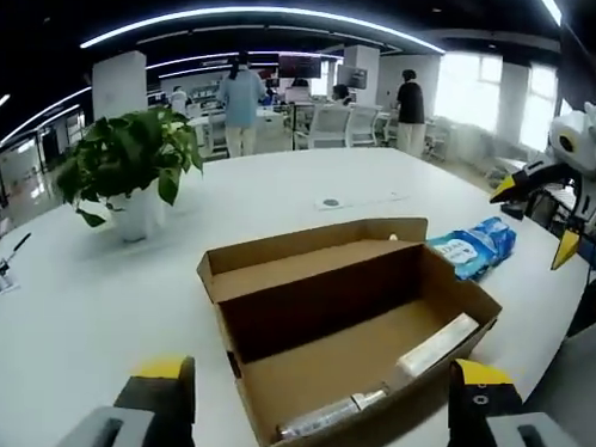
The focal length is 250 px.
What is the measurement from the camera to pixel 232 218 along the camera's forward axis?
58.7 centimetres

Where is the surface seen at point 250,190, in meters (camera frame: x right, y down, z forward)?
(-0.141, -0.097, 0.727)

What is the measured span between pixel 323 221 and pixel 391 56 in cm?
668.8

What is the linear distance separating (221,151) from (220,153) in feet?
0.109

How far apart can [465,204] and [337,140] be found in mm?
2082

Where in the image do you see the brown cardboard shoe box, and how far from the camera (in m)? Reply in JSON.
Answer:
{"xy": [342, 334], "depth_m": 0.301}

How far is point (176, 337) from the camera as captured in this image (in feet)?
0.966

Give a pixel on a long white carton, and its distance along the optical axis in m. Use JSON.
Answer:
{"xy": [438, 347], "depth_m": 0.206}

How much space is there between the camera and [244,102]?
2.479 m

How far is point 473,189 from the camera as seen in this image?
816 mm

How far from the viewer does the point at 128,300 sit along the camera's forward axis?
34.9 cm

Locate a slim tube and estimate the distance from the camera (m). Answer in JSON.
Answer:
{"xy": [331, 416], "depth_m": 0.182}

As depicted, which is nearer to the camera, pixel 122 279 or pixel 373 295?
pixel 373 295

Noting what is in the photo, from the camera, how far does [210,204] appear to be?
0.654m

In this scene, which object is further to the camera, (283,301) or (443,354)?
(283,301)

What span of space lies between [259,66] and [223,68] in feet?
3.031

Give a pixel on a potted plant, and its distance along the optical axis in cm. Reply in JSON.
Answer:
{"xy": [133, 167], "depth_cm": 40.1}

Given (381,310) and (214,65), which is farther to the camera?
(214,65)

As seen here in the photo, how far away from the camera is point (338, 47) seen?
5.306 m

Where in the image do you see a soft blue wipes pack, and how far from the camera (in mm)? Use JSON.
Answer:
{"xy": [472, 248], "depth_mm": 399}

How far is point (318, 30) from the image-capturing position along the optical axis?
4.074m

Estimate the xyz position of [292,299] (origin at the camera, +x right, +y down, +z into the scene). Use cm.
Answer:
(-0.8, 8.5, 27.5)
